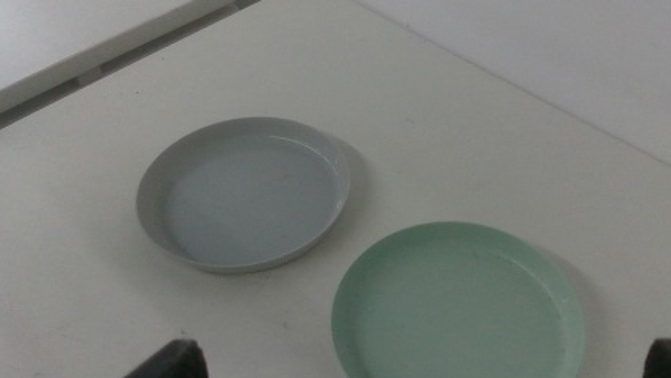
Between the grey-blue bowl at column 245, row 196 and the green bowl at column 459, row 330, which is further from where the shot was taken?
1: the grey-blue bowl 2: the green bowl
1: the grey-blue bowl
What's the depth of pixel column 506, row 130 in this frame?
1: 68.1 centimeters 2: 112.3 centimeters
1: 68.1 centimeters
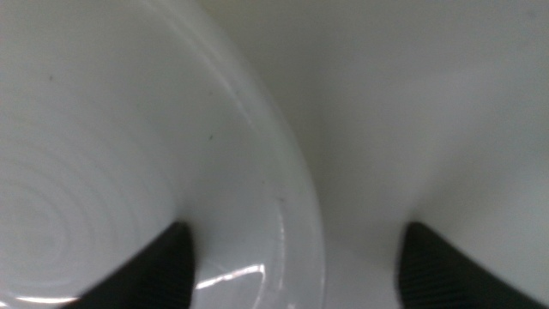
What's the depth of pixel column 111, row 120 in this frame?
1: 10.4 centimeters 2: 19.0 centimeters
1: 10.4 centimeters
